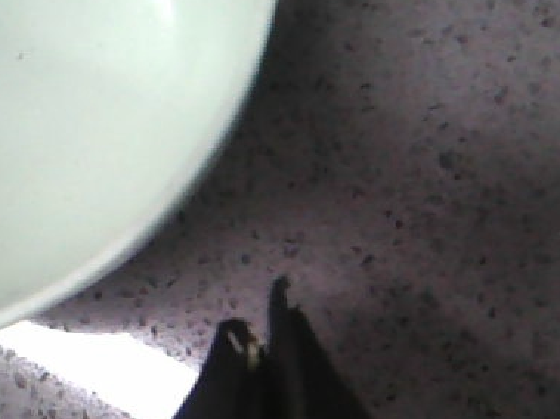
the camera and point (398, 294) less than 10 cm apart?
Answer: nope
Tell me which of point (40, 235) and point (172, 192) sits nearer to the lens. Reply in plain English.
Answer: Comparing how far point (40, 235) and point (172, 192) are from the camera, the nearer is point (172, 192).
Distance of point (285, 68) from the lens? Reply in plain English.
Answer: From where the picture was taken, point (285, 68) is about 17.1 cm away.
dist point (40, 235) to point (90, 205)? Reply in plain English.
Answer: The distance separating point (40, 235) and point (90, 205) is roughly 1.3 cm.
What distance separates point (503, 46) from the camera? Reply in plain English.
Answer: From the lens, point (503, 46) is about 16.8 cm away.
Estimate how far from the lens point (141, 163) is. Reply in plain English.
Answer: The range from the camera to point (141, 163) is 16.0 cm.
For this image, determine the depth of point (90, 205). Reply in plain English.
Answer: From the lens, point (90, 205) is about 15.9 cm away.
